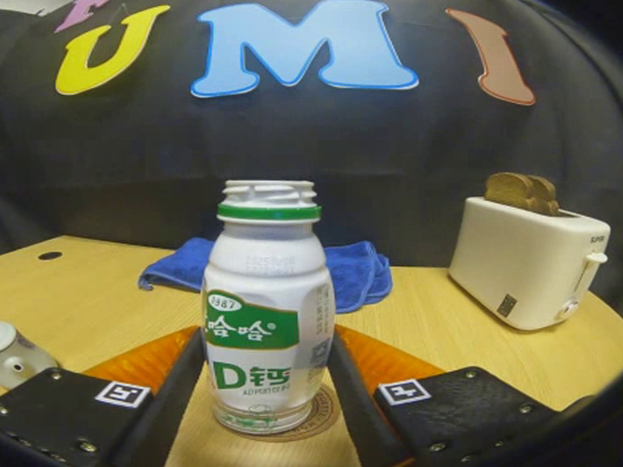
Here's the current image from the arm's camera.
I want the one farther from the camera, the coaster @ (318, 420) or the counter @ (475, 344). That's the counter.
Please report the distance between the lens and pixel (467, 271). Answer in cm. 34.9 cm or so.
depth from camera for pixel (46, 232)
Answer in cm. 51.6 cm from the camera.
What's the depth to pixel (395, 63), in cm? That's 38.0 cm.
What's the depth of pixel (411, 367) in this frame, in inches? Somewhere near 4.0 in.
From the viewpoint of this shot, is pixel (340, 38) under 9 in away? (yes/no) No.
